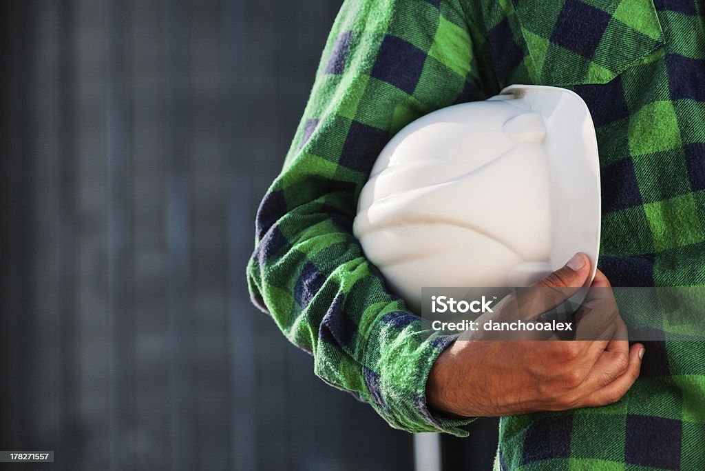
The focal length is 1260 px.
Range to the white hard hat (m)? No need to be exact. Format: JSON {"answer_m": 0.86}
